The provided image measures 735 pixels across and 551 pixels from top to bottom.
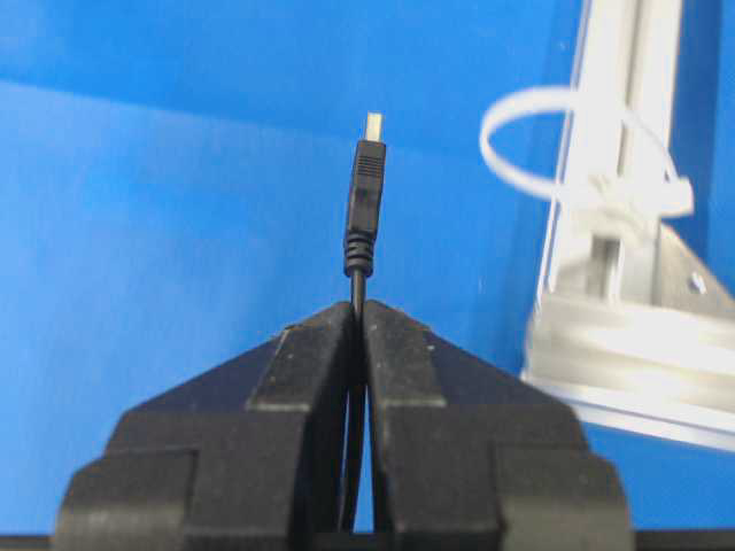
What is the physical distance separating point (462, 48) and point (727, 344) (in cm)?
14.2

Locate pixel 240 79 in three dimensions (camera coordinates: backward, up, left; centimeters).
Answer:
(-27.8, 7.7, 4.6)

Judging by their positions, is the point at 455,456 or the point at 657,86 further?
the point at 657,86

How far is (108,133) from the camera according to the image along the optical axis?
10.67 inches

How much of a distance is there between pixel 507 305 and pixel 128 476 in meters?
0.179

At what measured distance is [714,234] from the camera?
0.787 feet

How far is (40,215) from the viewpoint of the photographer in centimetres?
25.9

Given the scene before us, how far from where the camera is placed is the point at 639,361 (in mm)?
201

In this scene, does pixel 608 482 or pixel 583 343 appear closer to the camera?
pixel 608 482

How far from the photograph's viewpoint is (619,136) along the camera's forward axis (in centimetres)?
23.0

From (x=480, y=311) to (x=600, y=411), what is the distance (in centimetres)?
4.9

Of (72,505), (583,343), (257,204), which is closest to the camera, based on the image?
(72,505)

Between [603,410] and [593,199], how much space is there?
0.059 metres

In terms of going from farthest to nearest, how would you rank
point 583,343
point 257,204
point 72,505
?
1. point 257,204
2. point 583,343
3. point 72,505

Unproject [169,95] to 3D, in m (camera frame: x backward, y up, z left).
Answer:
(-0.277, 0.071, 0.072)

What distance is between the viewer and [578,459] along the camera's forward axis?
0.237 ft

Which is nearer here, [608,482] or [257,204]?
[608,482]

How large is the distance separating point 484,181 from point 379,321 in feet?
0.442

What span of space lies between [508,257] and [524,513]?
18.1 cm

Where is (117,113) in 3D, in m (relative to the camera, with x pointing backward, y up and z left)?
(-0.275, 0.064, 0.090)

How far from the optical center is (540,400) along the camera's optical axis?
8.5 centimetres

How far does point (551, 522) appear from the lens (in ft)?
0.214

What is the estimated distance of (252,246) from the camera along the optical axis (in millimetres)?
249
